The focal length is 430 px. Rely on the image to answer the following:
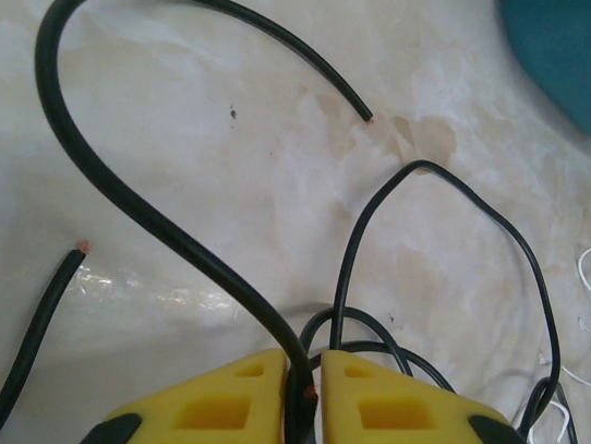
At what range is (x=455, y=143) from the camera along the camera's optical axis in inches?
7.16

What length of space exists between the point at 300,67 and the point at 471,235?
10.4cm

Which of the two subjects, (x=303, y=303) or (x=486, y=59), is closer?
(x=303, y=303)

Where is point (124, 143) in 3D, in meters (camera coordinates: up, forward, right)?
(0.019, 0.102, -0.041)

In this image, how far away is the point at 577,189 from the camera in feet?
0.826

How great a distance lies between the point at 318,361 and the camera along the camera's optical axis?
0.420ft

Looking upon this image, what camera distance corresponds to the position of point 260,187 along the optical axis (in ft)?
0.405

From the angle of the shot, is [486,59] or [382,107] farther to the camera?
[486,59]

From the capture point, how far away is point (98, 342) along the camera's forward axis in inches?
3.78

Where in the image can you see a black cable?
(41, 58)

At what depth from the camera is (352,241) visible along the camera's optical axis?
0.140 metres

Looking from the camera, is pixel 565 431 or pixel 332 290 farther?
pixel 565 431

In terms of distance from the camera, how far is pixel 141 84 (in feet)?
0.346

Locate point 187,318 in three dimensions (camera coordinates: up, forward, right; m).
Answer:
(-0.024, 0.108, -0.027)

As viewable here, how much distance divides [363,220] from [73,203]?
3.42 inches

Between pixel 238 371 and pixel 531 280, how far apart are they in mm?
184

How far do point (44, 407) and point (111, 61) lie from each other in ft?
0.256

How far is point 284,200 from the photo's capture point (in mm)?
128
